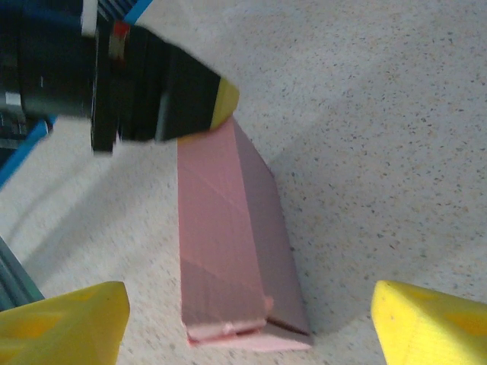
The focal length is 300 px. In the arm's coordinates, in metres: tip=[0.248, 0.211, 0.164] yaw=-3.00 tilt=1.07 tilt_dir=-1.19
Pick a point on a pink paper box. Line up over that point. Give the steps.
Pink paper box: pixel (242, 303)
Spot straight below the gripper: (337, 337)
Offset right in the image ≈ -0.022 m
Offset up in the image ≈ 0.007 m
Image right, in the arm's axes = (cos(yaw), sin(yaw)) = (cos(-3.00), sin(-3.00)) = (-0.990, -0.141)
Image up, in the arm's axes = (-sin(yaw), cos(yaw)) = (0.141, -0.990)
Move = offset right * image right + offset up * image up = -0.022 * (-0.990, -0.141) + 0.007 * (0.141, -0.990) = (0.023, -0.004) m
New position = tip + move = (0.248, 0.211) + (0.023, -0.004) = (0.271, 0.207) m
Length of the move = sqrt(0.023^2 + (-0.004)^2) = 0.023 m
Already lined up (within 0.02 m)? 0.023 >= 0.02, so no
